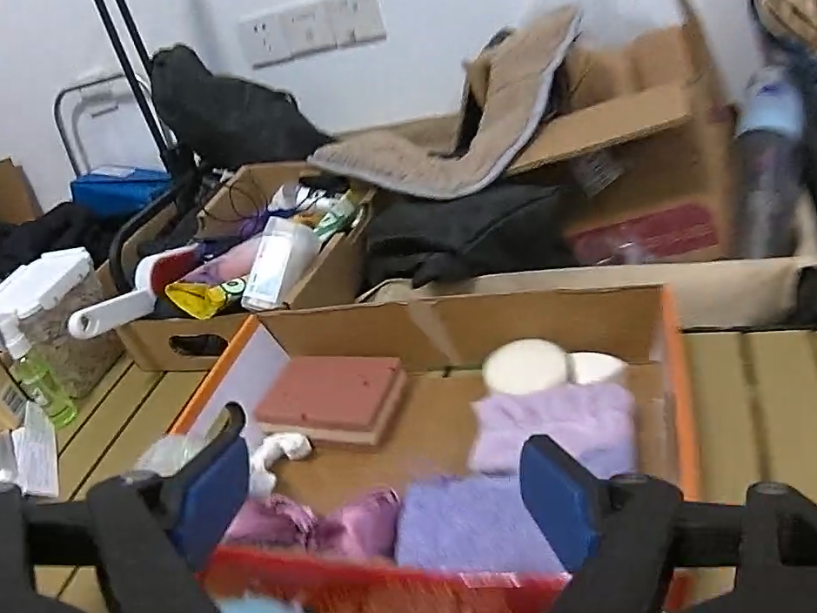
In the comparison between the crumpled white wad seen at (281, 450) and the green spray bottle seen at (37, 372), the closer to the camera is the crumpled white wad.
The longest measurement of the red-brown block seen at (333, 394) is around 0.110 m.
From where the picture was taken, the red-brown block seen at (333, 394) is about 0.472 m away.
